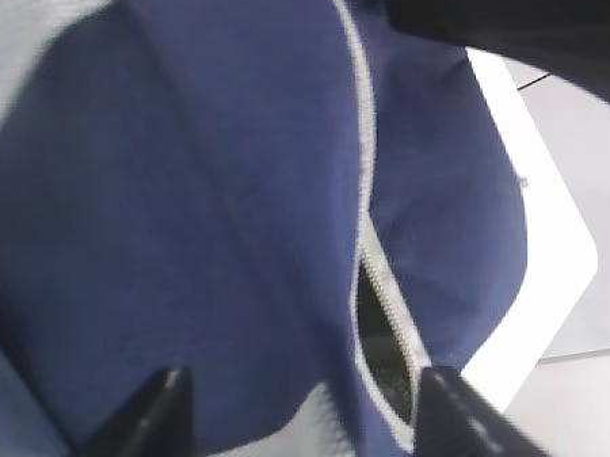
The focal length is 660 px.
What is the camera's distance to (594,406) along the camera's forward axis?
882mm

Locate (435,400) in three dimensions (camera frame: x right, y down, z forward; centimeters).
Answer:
(2.0, 2.7, 10.4)

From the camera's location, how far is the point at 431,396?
10.7 centimetres

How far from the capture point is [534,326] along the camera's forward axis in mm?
632

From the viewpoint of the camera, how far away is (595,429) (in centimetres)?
89.6

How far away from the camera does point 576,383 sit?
88.0cm

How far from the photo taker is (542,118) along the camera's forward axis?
30.43 inches

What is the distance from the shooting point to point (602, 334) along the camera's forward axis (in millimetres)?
840

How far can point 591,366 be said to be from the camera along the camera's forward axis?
86.0 cm

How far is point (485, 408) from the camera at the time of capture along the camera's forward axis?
0.327ft
